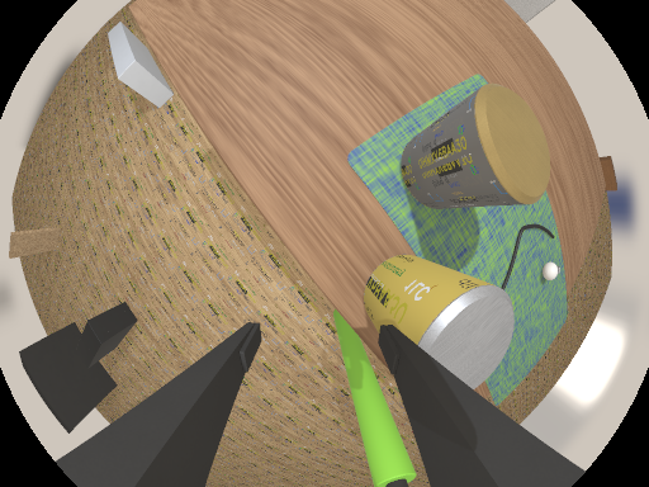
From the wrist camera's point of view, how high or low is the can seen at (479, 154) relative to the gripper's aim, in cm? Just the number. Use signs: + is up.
+9.0
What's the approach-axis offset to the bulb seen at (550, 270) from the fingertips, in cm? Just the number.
8.4
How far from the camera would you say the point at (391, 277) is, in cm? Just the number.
14.9
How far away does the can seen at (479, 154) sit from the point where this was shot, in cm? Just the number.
8.1
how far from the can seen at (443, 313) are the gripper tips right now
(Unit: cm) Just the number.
5.8
